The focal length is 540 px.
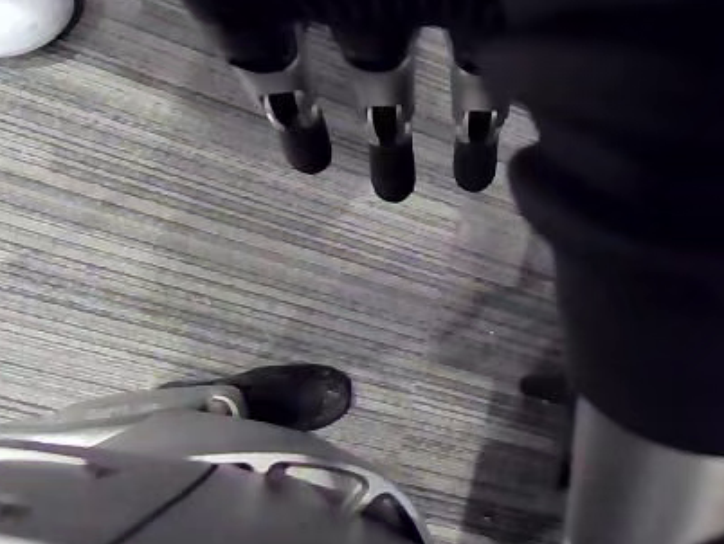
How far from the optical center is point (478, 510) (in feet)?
1.878

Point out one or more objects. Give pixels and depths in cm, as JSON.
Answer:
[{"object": "grey floor", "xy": [83, 254], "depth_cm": 53.7}]

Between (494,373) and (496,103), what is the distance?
1.575ft

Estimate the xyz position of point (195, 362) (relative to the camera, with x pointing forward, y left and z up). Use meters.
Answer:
(0.547, 0.151, -0.084)

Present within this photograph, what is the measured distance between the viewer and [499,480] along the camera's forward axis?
57.7 centimetres

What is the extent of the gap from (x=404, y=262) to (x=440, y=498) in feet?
0.810

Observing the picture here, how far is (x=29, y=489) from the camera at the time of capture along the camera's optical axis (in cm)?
9.1

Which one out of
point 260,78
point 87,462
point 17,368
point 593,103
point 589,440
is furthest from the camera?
point 17,368

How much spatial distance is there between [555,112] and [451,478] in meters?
0.567

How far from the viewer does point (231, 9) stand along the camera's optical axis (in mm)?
89

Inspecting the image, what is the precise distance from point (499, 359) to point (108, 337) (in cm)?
37.9

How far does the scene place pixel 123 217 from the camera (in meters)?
0.542

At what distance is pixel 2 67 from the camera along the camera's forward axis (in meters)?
0.533

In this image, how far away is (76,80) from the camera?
54.0 cm

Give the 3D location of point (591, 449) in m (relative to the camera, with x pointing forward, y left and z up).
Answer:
(0.077, -0.034, -0.026)

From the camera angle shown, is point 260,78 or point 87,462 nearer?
point 87,462

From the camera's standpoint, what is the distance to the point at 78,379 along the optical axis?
1.749 feet

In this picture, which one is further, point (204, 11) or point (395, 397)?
point (395, 397)
